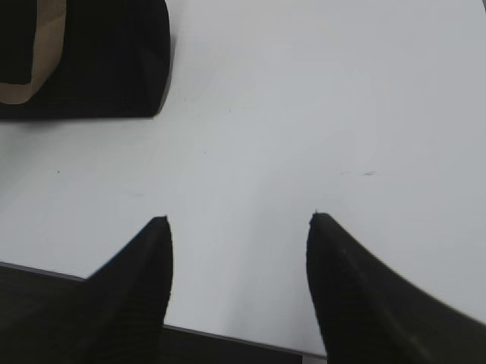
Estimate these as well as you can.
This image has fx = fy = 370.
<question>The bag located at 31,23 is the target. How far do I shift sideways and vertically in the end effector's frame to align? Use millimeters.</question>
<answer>Left 192 millimeters; up 52 millimeters</answer>
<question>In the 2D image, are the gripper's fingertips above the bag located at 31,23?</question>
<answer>No</answer>
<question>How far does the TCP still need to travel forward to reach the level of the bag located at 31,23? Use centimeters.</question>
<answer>Approx. 28.4 centimeters</answer>
